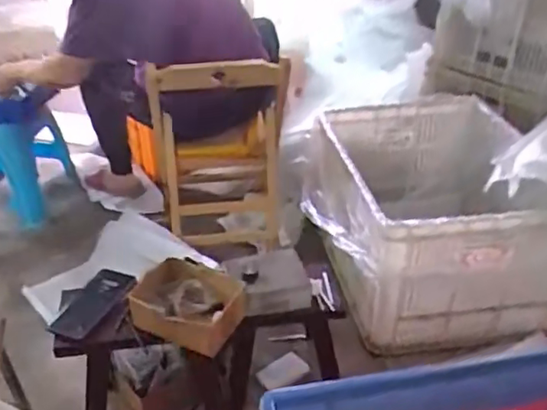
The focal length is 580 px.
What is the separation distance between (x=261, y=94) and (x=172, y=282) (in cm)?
82.8

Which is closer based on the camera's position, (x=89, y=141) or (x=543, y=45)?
(x=543, y=45)

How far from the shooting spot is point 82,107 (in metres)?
1.939

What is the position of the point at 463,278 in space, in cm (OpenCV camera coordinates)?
(38.8, 15.1, 121.0)

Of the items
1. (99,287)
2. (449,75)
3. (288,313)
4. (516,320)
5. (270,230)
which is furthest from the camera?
(449,75)

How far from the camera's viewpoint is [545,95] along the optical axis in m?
1.687

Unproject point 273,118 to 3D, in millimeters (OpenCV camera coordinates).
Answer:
(0, -251, 1695)

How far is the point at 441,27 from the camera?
78.33 inches

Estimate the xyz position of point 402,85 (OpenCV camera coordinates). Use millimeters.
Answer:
(458, -425, 2089)

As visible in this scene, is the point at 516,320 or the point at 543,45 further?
the point at 543,45

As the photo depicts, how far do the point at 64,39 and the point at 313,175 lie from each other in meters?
1.013

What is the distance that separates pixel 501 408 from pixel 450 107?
1.155 metres

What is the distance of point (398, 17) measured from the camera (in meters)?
2.350

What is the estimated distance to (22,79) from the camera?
1447mm

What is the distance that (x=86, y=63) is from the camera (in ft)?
4.262

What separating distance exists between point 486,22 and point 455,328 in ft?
3.052

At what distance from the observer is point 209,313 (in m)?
0.968

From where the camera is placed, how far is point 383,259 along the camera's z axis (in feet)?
3.868

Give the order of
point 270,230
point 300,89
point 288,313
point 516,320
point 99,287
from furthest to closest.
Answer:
point 300,89
point 270,230
point 516,320
point 288,313
point 99,287

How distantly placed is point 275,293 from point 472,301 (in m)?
0.445

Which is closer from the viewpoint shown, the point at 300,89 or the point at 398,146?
the point at 398,146

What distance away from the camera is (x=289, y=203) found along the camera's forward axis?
5.736 ft

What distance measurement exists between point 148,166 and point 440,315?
4.262 ft
